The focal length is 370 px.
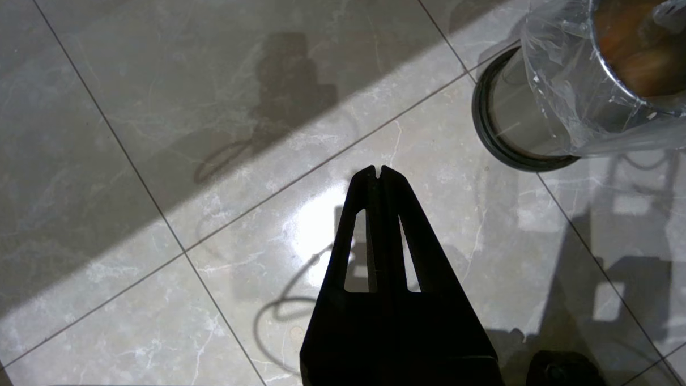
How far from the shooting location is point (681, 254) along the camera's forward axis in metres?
0.643

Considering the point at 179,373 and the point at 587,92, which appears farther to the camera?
the point at 179,373

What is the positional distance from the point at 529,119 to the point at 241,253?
0.520m

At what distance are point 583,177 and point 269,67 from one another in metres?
0.612

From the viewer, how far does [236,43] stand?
0.697 metres

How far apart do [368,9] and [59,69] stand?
1.952ft

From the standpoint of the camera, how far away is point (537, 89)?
0.455 meters

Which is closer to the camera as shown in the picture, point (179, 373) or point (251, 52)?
point (179, 373)

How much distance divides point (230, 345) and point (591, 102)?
63.7 cm

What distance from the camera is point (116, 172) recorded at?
67.4cm

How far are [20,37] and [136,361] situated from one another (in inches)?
25.47

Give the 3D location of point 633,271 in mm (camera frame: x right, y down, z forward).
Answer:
(521, 141, 642)

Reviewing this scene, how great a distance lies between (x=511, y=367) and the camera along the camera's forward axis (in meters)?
0.612

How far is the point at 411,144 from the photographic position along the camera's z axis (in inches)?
26.52

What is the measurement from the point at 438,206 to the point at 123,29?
679mm

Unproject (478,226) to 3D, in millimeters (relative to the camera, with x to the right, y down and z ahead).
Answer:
(245, 61, 657)

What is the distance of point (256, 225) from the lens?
2.169 ft

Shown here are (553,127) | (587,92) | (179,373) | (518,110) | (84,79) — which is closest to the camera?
(587,92)

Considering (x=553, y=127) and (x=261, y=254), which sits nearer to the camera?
(x=553, y=127)

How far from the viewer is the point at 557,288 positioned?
643 millimetres

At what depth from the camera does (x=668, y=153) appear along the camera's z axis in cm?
65.8

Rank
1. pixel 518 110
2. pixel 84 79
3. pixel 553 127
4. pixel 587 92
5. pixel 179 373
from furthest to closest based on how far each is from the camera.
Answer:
1. pixel 84 79
2. pixel 179 373
3. pixel 518 110
4. pixel 553 127
5. pixel 587 92

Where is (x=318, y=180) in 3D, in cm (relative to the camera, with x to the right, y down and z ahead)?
(-4.4, -2.1, 66.9)
